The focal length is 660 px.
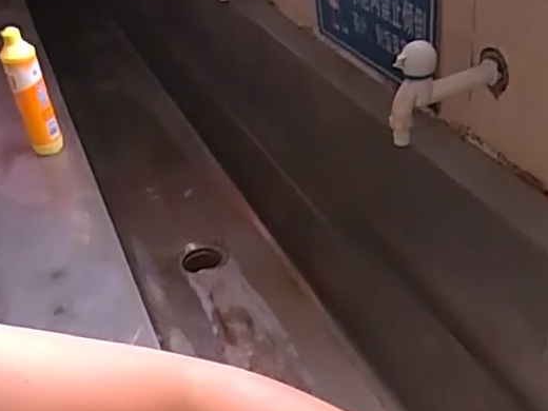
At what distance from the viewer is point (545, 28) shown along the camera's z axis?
1.811 ft

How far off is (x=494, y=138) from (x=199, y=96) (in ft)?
3.551

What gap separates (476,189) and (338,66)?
1.136ft

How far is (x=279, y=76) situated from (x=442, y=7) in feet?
1.852

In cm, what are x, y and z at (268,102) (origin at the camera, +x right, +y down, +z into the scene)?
(-1.0, -20.8, 131.0)

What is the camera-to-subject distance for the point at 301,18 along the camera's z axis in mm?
1062

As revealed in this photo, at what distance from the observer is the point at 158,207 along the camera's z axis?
1529 mm

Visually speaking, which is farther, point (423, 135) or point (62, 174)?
point (62, 174)

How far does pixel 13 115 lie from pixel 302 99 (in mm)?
933

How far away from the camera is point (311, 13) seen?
1.033m

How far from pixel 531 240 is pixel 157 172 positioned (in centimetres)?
133.0

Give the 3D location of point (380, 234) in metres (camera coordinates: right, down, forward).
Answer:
(0.179, 0.047, 1.085)

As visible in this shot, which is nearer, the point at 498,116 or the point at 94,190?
the point at 498,116

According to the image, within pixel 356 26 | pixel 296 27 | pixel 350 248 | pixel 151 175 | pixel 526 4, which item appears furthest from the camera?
pixel 151 175

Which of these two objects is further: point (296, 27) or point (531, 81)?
point (296, 27)

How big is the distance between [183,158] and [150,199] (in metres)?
0.277

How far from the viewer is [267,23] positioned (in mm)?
1135

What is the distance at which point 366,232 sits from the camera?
1.126 meters

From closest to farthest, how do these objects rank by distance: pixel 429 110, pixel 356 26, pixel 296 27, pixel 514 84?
pixel 514 84 → pixel 429 110 → pixel 356 26 → pixel 296 27

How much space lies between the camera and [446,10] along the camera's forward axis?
2.165 feet

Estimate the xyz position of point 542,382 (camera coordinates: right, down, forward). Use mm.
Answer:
(304, 199, 740)

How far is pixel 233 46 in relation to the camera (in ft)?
4.489

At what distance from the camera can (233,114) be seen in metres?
1.470
